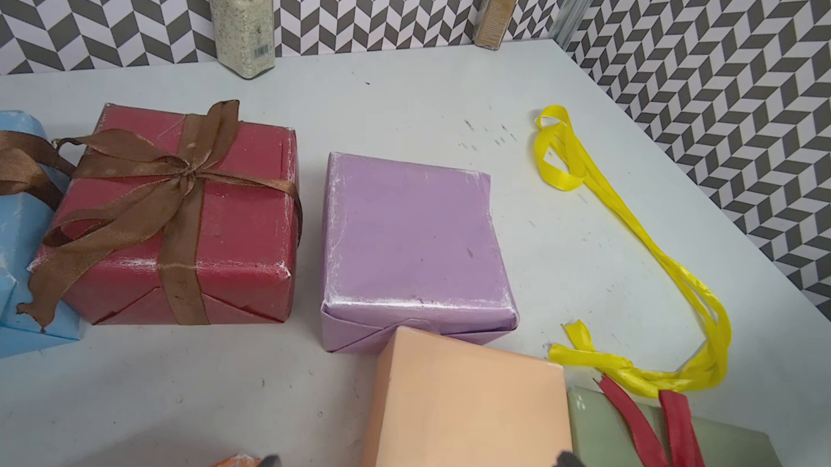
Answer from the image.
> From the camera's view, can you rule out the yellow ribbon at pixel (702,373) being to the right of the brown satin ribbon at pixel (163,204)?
no
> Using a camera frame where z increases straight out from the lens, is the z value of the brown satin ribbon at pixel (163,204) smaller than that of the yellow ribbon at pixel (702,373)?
yes
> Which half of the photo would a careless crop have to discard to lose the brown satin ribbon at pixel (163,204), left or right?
left
